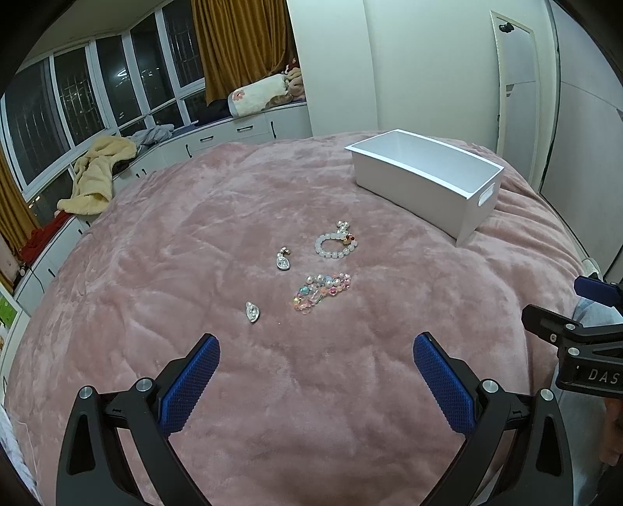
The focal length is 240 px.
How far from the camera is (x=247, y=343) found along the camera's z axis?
295 millimetres

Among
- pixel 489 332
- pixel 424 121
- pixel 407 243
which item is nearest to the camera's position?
pixel 489 332

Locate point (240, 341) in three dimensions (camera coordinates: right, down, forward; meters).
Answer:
(-0.098, 0.096, 0.298)

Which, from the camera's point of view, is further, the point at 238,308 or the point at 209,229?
the point at 209,229

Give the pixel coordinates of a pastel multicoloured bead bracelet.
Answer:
(322, 292)

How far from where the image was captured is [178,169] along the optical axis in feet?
2.347

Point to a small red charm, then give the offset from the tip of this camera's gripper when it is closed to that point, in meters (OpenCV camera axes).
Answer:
[351, 239], offset (0.063, -0.084, 0.267)

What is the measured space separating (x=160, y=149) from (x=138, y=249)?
185.3 cm

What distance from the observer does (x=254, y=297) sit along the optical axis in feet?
1.121

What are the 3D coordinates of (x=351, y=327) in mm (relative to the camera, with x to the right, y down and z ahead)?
(48, 74, 292)

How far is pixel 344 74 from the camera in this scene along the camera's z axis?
0.940 meters

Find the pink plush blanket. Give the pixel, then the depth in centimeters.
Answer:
(194, 241), 43.1 centimeters

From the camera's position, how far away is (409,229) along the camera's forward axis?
15.16 inches

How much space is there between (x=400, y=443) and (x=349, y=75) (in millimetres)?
1410

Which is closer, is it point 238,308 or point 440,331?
point 440,331

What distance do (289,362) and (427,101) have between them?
1.491 m

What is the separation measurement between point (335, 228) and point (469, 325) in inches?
10.83

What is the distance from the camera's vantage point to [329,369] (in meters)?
0.264

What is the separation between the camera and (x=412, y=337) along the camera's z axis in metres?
0.264

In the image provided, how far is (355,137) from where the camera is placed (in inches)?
28.03
